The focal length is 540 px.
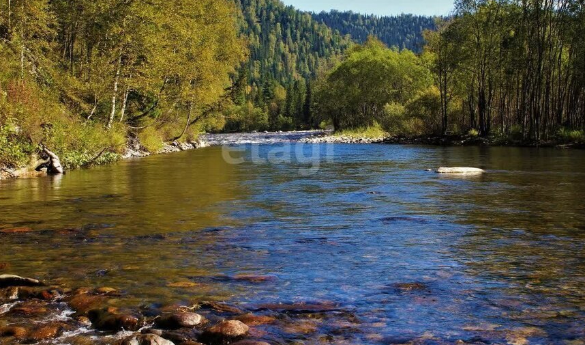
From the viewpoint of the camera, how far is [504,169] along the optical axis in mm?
24820

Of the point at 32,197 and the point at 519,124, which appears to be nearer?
the point at 32,197

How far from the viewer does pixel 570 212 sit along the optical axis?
12.4 m

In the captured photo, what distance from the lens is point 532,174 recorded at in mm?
21942

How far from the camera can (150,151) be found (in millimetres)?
41963

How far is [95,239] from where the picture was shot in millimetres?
9574

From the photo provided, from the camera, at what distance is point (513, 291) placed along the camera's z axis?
6428 mm

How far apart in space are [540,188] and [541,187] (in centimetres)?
41

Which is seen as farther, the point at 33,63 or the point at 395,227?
the point at 33,63

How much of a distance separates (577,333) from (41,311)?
5362 mm

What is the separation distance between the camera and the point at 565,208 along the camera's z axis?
510 inches

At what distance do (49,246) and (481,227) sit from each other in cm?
806

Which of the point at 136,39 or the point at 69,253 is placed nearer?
the point at 69,253

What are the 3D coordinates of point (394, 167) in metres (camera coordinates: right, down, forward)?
(5.00, -0.23, 26.53)

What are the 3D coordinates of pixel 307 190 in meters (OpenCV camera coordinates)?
(0.49, 0.60, 17.44)

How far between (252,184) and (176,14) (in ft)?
77.3

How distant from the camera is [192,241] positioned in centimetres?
946

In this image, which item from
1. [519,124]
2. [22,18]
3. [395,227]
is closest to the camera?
[395,227]

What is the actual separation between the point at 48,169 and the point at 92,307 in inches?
773

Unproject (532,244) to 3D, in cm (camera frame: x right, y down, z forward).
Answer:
(403, 120, 913)

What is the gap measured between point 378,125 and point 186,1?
44.6m

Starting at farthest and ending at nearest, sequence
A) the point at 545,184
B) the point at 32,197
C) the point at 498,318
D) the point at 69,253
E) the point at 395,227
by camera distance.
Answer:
the point at 545,184, the point at 32,197, the point at 395,227, the point at 69,253, the point at 498,318

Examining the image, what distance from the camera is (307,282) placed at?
687 cm
